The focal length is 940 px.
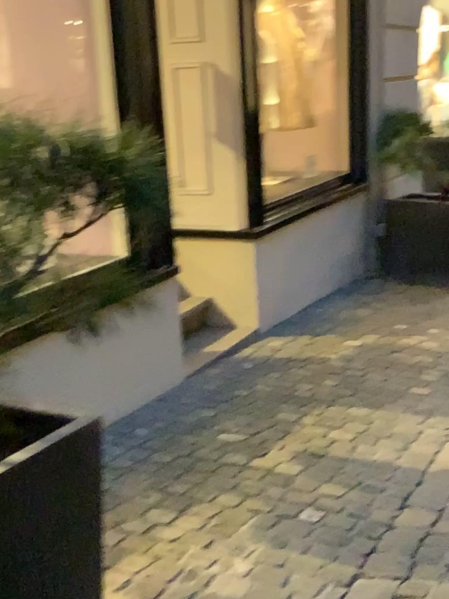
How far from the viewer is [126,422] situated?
12.3 ft

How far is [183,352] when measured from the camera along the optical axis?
4.66 metres

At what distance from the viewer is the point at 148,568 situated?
8.76 ft

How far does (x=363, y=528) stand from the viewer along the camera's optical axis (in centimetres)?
290

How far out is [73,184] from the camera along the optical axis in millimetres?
2050

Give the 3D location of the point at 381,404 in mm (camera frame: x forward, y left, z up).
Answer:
(4026, -680, -457)

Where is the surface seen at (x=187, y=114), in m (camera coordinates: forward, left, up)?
(5.02, 0.19, 0.97)

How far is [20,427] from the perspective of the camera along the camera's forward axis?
2000 millimetres

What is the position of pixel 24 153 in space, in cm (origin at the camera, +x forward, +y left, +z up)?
(208, 43, 31)

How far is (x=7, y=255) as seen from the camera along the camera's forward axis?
170 cm

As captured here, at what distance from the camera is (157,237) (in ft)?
6.92

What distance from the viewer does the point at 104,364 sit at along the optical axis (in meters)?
3.76
